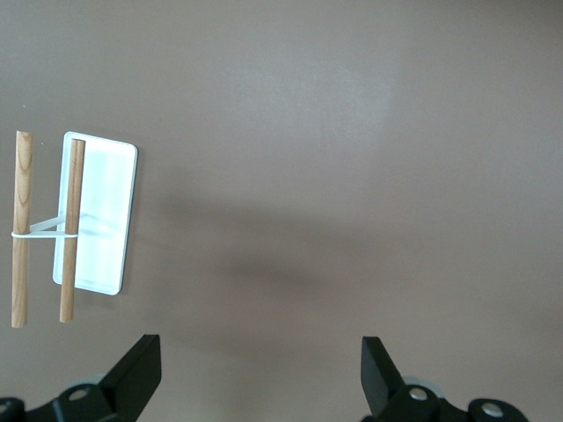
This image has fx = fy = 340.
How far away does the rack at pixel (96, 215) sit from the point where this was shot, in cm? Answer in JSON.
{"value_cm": 51.2}
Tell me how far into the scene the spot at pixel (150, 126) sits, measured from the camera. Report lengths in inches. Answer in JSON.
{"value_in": 19.3}
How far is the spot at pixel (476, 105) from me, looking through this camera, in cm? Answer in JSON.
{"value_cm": 47.1}
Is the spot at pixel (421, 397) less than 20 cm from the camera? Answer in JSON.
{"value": true}
